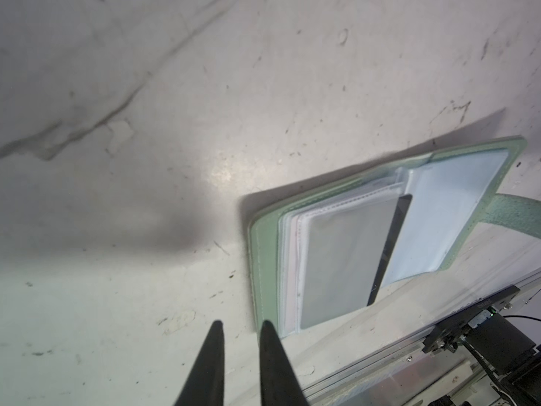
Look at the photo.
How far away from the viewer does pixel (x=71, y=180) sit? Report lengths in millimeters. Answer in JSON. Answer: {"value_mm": 69}
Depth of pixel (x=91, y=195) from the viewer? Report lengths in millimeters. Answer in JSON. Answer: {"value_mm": 74}
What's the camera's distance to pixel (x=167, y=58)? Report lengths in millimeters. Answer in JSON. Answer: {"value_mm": 64}
